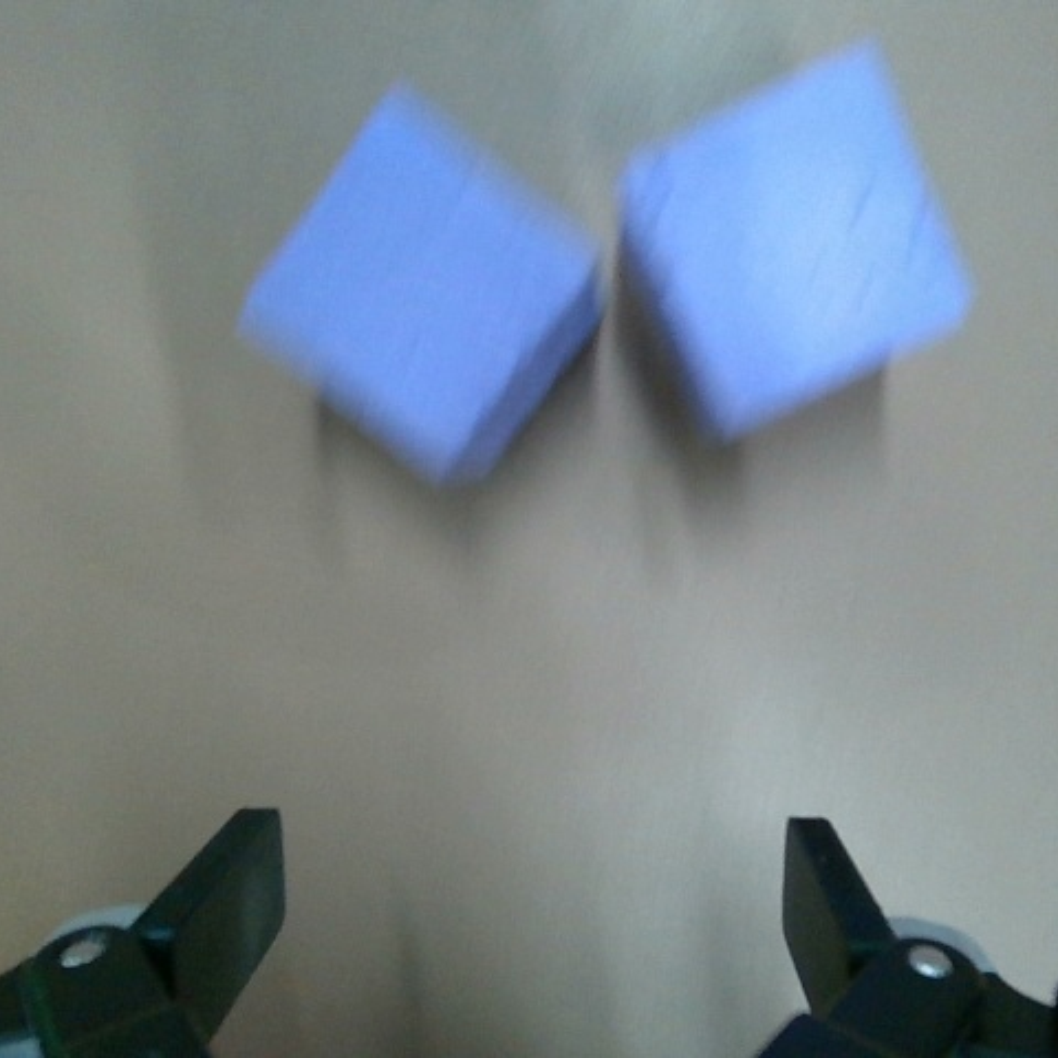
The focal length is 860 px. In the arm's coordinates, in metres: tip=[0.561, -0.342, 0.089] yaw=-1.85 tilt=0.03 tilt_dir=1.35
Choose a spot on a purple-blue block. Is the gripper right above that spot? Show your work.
Purple-blue block: pixel (790, 247)
Where the gripper would land: (563, 715)
Error right in the picture ≈ 0.056 m
Error up in the picture ≈ 0.122 m
Picture right, in the arm's axes = (cos(yaw), sin(yaw)) = (cos(-1.85), sin(-1.85)) = (-0.276, -0.961)
Picture up, in the arm's axes = (-sin(yaw), cos(yaw)) = (0.961, -0.276)
Move = error right × picture right + error up × picture up = 0.056 × (-0.276, -0.961) + 0.122 × (0.961, -0.276) = (0.102, -0.087) m
New position = tip + move = (0.561, -0.342) + (0.102, -0.087) = (0.663, -0.429) m
Length of the move = √(0.102² + (-0.087)²) = 0.134 m
Lined up (within 0.02 m)? 0.134 ≥ 0.02, so no
